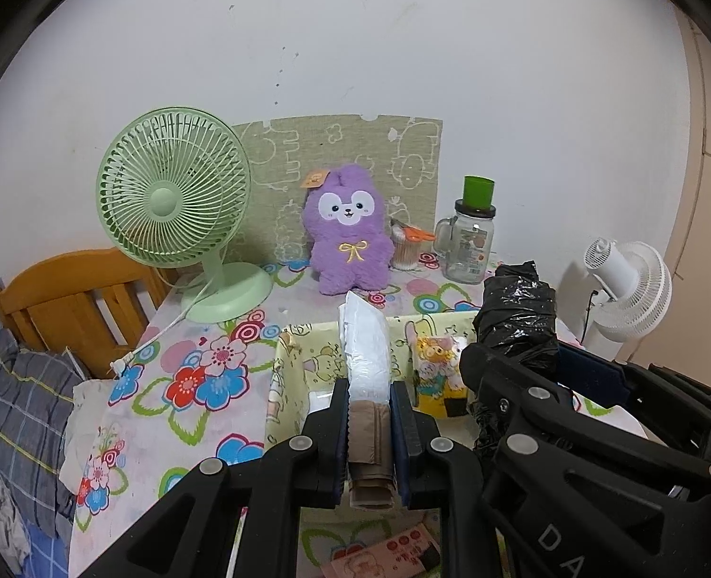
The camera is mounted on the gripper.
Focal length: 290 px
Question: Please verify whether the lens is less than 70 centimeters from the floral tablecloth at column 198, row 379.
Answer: yes

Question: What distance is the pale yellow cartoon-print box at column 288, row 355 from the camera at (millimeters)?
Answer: Maybe 243 millimeters.

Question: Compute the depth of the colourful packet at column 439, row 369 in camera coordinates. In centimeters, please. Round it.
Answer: The colourful packet at column 439, row 369 sits about 24 centimeters away.

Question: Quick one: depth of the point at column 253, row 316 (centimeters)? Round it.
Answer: Maybe 44 centimeters.

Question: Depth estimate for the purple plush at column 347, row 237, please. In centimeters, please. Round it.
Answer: It's roughly 45 centimeters from the lens.

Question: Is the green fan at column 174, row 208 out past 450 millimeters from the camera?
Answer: no

